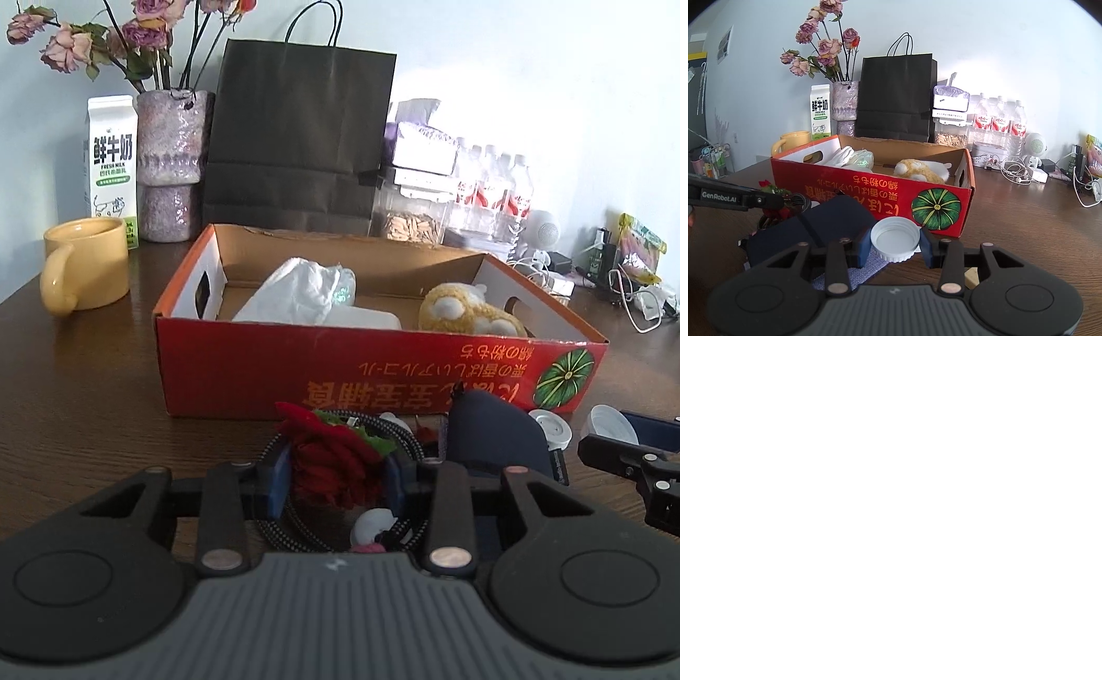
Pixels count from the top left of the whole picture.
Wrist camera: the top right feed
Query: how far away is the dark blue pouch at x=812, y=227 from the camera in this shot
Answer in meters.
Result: Approximately 0.172 meters.
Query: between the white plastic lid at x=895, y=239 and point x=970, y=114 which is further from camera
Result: Point x=970, y=114.
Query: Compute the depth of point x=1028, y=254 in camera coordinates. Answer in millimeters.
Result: Approximately 199 millimeters.
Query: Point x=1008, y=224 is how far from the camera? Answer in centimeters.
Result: Approximately 26.5 centimeters.
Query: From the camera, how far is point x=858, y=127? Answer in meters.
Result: Approximately 0.657 meters.
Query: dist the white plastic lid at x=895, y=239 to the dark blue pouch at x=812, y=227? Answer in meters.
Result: Approximately 0.089 meters.
